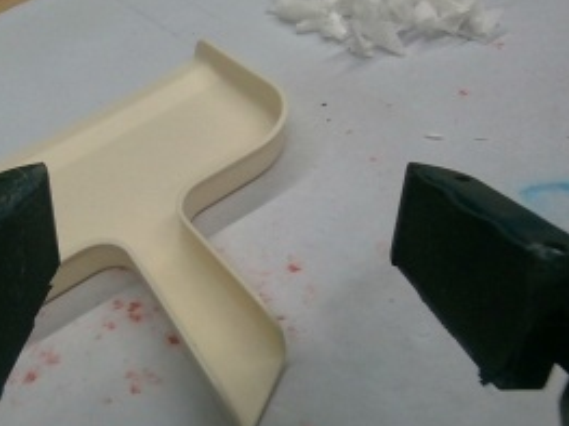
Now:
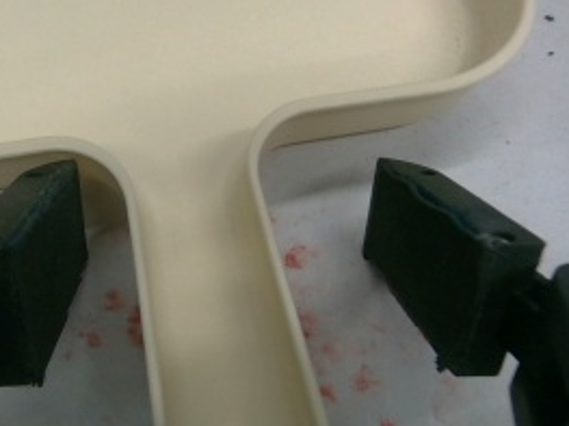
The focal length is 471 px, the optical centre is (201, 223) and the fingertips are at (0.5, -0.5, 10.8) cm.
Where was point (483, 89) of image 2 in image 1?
[296, 147]
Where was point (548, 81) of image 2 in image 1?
[330, 132]
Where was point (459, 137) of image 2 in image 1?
[288, 172]
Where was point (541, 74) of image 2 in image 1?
[326, 130]
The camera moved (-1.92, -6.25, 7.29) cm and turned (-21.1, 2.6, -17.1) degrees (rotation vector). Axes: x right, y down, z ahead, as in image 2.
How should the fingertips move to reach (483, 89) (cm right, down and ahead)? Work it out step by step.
Same point in image 1: (296, 147)
Lens distortion: small
Corrected for the turn = (296, 147) rotated by (21.1, -2.6, 17.1) degrees = (333, -13)
Disparity in x = 333 - 483 = -150 px
Pixels from centre = 333 - 201 = 132 px
Depth = (focal length · move right - pixels from centre · move ahead) / disparity = (471 · (-1.92) - 132 · 7.29) / (-150) = (-904.32 - 962.28) / (-150) = -1866.6 / (-150) = 12.4 cm
Right of the camera = (x - centre x) · depth / focal length = (483 - 201) · 12.4 / 471 = 7.4 cm
Down from the camera = (y - centre y) · depth / focal length = (89 - 223) · 12.4 / 471 = -3.5 cm
From the fingertips = (right, down, depth) - fingertips = (7.4, -3.5, 12.4) - (0.5, -0.5, 10.8) = (6.9, -3.0, 1.6) cm
Is that point where the fingertips would close? no
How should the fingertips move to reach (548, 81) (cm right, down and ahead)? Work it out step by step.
Same point in image 1: (330, 132)
Lens distortion: small
Corrected for the turn = (330, 132) rotated by (21.1, -2.6, 17.1) degrees = (375, -18)
Disparity in x = 375 - 548 = -173 px
Pixels from centre = 375 - 201 = 174 px
Depth = (focal length · move right - pixels from centre · move ahead) / disparity = (471 · (-1.92) - 174 · 7.29) / (-173) = (-904.32 - 1268.46) / (-173) = -2172.78 / (-173) = 12.6 cm
Right of the camera = (x - centre x) · depth / focal length = (548 - 201) · 12.6 / 471 = 9.3 cm
Down from the camera = (y - centre y) · depth / focal length = (81 - 223) · 12.6 / 471 = -3.8 cm
From the fingertips = (right, down, depth) - fingertips = (9.3, -3.8, 12.6) - (0.5, -0.5, 10.8) = (8.8, -3.3, 1.8) cm
Is that point where the fingertips would close? no
